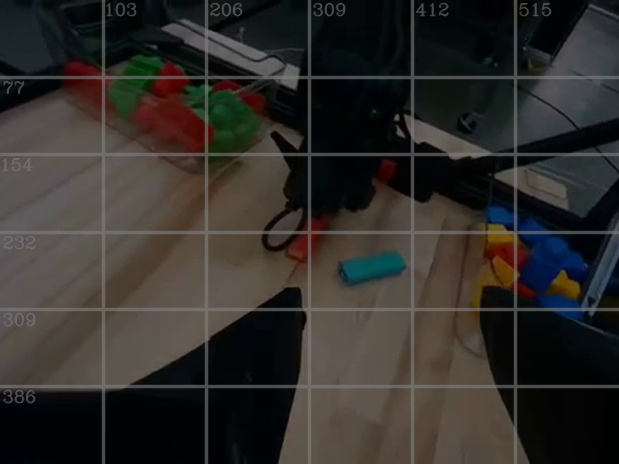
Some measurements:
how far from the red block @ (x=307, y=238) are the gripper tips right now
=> 36.0 centimeters.
